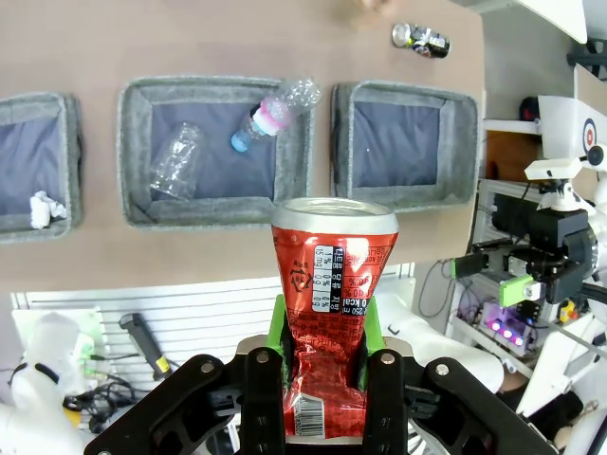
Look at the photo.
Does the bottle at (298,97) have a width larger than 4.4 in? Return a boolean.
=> False
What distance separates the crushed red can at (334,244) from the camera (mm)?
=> 106 mm
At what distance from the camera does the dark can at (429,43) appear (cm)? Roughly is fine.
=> 56 cm
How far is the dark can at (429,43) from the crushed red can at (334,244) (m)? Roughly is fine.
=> 0.62 m
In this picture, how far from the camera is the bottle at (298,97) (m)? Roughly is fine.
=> 0.44 m
